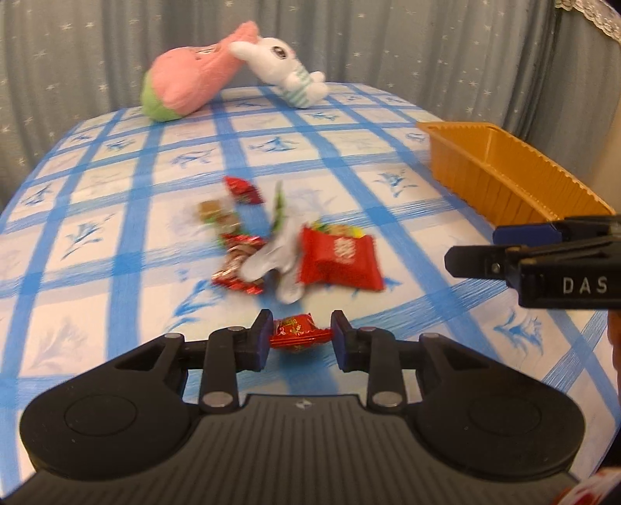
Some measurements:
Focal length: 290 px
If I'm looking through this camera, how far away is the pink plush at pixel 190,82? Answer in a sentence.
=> The camera depth at the pink plush at pixel 190,82 is 0.382 meters.
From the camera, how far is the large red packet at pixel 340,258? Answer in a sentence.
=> From the viewpoint of this photo, the large red packet at pixel 340,258 is 0.195 meters away.
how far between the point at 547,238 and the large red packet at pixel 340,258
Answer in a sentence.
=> The distance from the point at 547,238 to the large red packet at pixel 340,258 is 0.148 meters.
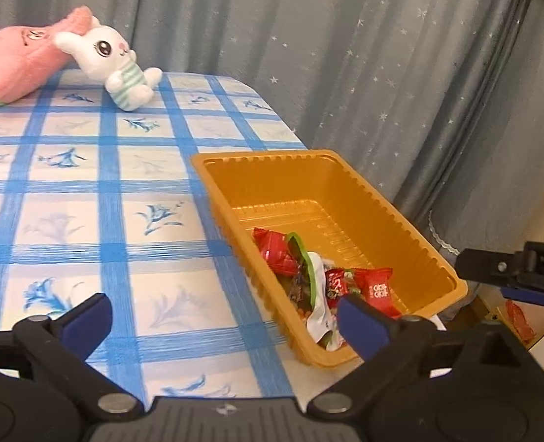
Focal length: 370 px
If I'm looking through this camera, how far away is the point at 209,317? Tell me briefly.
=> The camera depth at the point at 209,317 is 0.317 meters.
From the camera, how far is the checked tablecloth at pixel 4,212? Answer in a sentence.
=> From the viewpoint of this photo, the checked tablecloth at pixel 4,212 is 0.324 meters away.
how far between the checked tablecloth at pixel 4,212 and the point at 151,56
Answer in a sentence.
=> The distance from the checked tablecloth at pixel 4,212 to the point at 151,56 is 0.564 meters.
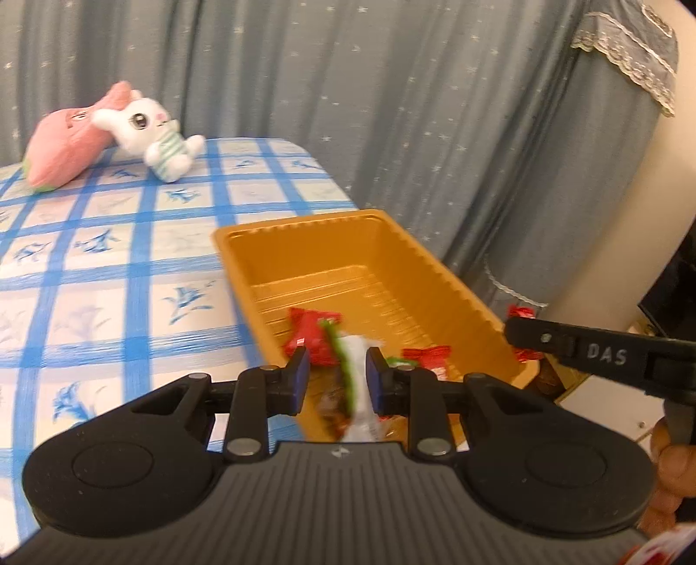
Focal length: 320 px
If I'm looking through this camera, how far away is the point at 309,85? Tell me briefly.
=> The camera depth at the point at 309,85 is 0.713 meters.
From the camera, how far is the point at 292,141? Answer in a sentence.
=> From the viewpoint of this photo, the point at 292,141 is 0.799 meters away.
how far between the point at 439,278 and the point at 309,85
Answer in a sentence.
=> The distance from the point at 439,278 to the point at 309,85 is 0.638 meters.
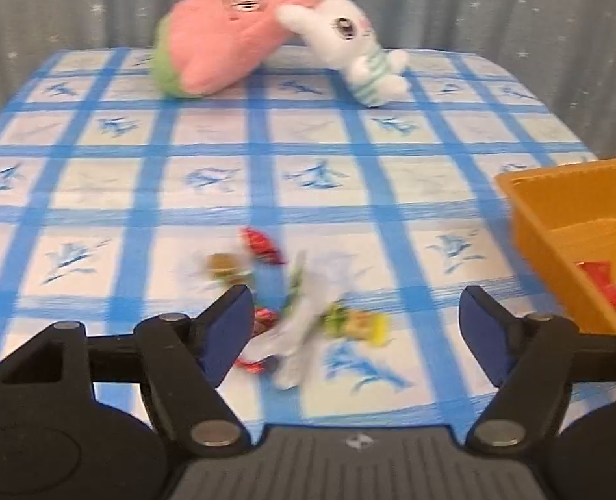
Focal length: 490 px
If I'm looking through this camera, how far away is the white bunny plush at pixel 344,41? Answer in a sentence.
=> The camera depth at the white bunny plush at pixel 344,41 is 0.538 meters.
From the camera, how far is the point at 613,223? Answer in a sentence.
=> From the viewpoint of this photo, the point at 613,223 is 0.475 meters away.
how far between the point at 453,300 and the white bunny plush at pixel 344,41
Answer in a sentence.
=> The distance from the point at 453,300 to the white bunny plush at pixel 344,41 is 0.334 meters.
